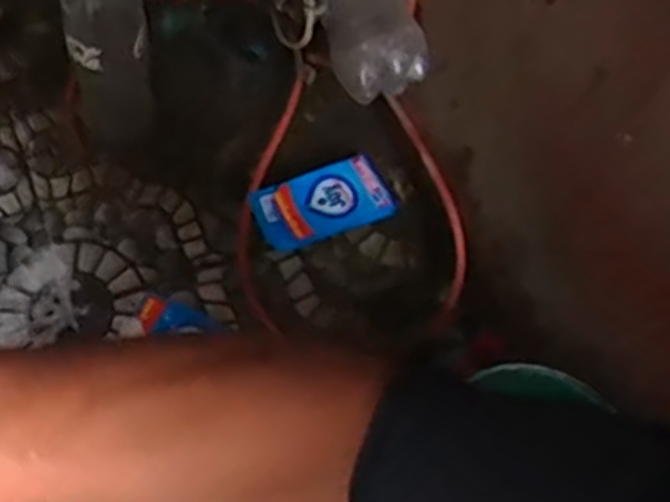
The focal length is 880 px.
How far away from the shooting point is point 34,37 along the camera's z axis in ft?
3.512

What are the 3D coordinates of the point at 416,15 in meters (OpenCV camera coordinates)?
(0.080, -0.233, 0.887)

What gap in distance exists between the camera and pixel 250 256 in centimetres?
95.6

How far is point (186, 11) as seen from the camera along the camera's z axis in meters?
1.083

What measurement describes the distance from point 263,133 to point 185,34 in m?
0.162

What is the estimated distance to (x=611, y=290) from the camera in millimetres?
770

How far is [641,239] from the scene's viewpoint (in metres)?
0.712

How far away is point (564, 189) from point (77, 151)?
55.4 centimetres

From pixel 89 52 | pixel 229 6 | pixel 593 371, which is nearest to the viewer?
pixel 593 371

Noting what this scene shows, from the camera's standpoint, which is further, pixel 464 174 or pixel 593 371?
pixel 464 174

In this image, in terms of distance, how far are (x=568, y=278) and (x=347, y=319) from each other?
24.6cm

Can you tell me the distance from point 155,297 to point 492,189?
1.207 ft

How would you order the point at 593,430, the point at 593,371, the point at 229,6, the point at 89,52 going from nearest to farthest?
1. the point at 593,430
2. the point at 593,371
3. the point at 89,52
4. the point at 229,6

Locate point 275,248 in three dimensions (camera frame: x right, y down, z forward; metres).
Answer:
(-0.066, -0.002, 0.954)

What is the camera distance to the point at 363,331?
949 mm

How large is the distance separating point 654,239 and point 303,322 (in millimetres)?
385

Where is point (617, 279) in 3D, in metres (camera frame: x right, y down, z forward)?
(0.231, 0.024, 0.755)

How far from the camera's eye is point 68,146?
1009 mm

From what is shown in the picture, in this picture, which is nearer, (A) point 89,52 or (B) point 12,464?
(B) point 12,464

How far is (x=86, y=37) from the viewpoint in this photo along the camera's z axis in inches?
33.53

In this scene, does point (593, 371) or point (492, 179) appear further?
point (492, 179)

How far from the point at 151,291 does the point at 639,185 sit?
0.505 m

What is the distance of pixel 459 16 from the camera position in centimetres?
82.7
